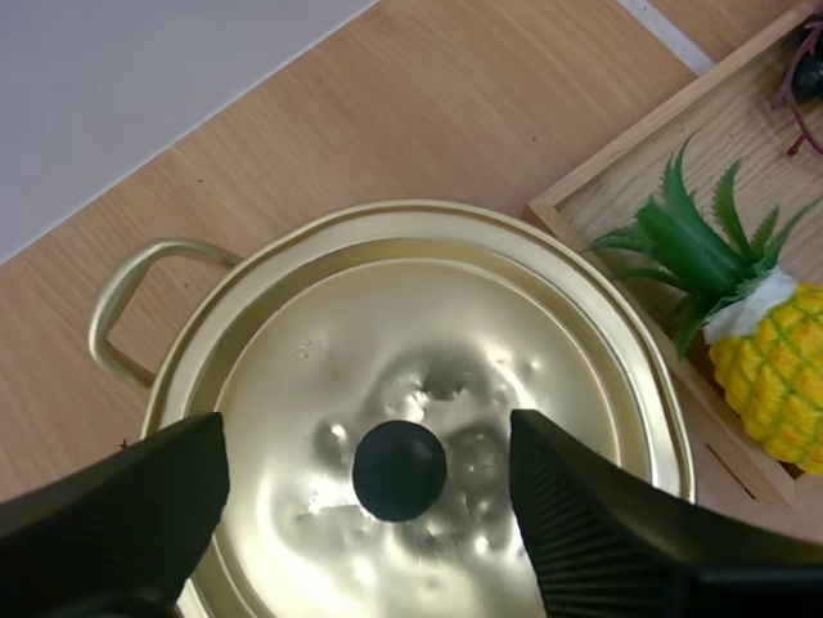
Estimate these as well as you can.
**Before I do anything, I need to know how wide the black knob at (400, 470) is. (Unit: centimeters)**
2.6 cm.

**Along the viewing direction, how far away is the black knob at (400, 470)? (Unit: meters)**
0.129 m.

